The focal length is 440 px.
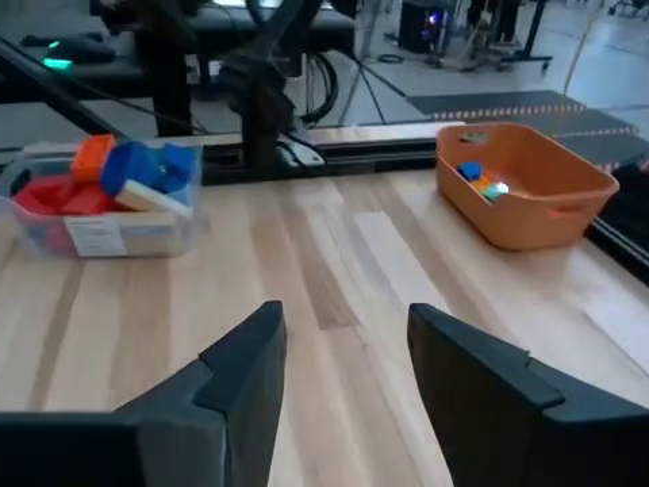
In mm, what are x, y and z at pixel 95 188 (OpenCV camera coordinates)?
(-246, -59, 463)

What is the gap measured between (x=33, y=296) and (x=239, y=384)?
0.44 meters

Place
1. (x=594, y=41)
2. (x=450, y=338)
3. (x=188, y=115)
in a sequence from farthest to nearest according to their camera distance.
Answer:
(x=594, y=41) > (x=188, y=115) > (x=450, y=338)

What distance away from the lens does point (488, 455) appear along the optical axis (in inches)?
2.74

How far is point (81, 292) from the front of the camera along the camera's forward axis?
42.3 centimetres

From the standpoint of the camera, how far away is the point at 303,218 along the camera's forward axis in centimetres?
55.2

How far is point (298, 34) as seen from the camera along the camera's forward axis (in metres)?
0.56

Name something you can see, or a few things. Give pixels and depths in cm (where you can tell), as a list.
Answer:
- orange bin (537, 203): 46.1 cm
- longer blocks (130, 171): 46.0 cm
- clear tub (95, 233)

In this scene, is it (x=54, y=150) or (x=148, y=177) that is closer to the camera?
(x=148, y=177)

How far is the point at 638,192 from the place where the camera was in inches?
72.60

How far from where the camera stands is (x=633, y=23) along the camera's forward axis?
5023 mm

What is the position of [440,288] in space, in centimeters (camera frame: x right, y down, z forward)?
(11.8, 4.7, 45.6)

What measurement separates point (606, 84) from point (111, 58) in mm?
4563

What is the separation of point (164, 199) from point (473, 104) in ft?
11.60

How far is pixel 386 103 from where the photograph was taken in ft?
11.59

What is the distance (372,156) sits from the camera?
67.2cm

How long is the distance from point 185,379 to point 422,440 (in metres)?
0.29

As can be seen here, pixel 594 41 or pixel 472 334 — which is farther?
pixel 594 41
